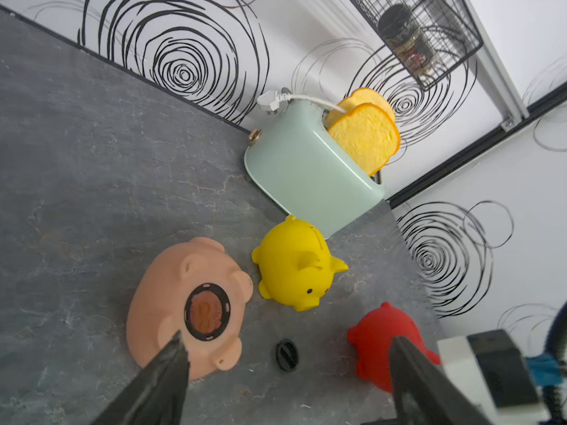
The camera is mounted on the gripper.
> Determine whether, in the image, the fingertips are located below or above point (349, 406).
Above
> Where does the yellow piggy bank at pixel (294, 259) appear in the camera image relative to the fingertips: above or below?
Above
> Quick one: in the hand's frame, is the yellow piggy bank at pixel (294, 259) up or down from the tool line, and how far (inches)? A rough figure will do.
Down 6in
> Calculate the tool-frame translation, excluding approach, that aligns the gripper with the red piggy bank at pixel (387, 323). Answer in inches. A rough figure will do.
Right 6in, down 12in
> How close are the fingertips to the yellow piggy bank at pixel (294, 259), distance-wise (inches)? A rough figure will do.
~11in
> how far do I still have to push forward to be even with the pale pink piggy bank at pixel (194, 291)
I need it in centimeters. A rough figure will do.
~12cm
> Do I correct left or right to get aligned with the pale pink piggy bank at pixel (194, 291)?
Left
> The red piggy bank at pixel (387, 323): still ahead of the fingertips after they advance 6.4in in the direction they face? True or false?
True
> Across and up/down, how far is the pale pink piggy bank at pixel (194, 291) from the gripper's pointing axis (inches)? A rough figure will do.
Left 3in, down 4in
